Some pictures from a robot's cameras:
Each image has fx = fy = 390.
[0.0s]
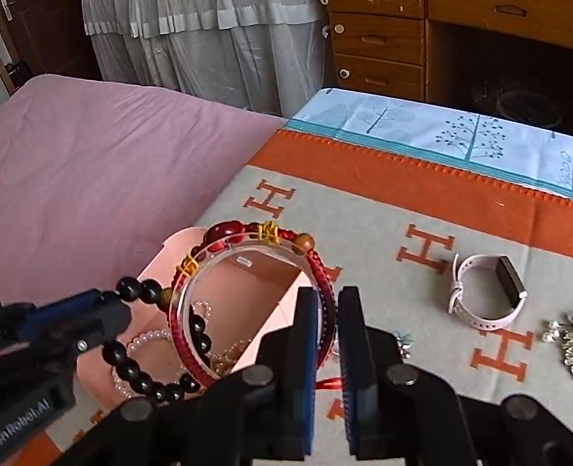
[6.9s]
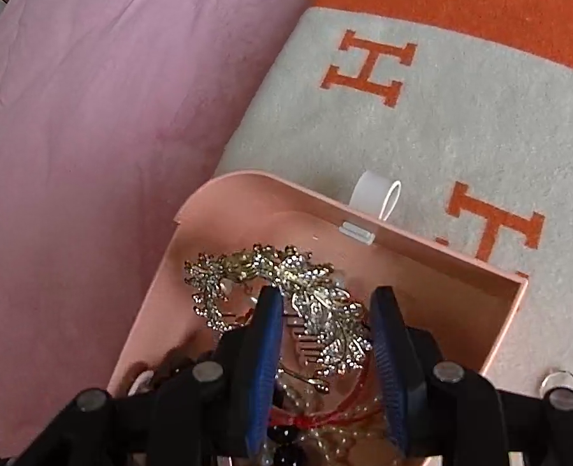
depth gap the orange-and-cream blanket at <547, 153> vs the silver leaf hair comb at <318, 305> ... 2.3 cm.
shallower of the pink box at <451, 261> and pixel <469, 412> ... Pixel <469, 412>.
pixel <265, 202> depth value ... 16.8 cm.
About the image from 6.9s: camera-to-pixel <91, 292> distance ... 42.2 cm.
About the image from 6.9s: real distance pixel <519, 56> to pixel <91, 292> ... 46.9 cm.
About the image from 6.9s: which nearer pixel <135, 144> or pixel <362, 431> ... Pixel <362, 431>.
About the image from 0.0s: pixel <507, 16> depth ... 77.8 cm.
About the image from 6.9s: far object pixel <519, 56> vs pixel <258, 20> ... Pixel <258, 20>.
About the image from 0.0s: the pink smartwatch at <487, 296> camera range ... 28.7 cm.
